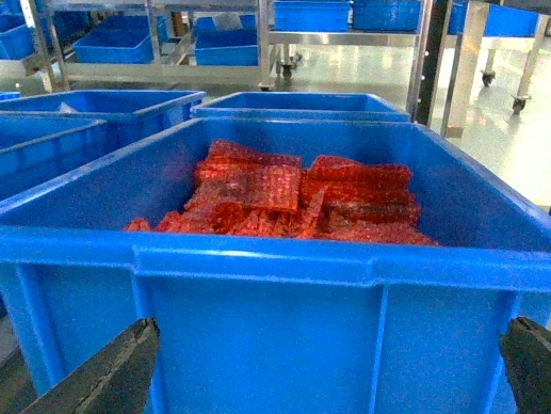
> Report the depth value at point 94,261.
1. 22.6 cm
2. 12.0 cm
1
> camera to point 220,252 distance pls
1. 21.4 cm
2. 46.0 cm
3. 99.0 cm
1
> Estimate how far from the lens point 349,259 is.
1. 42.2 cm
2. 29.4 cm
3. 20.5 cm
3
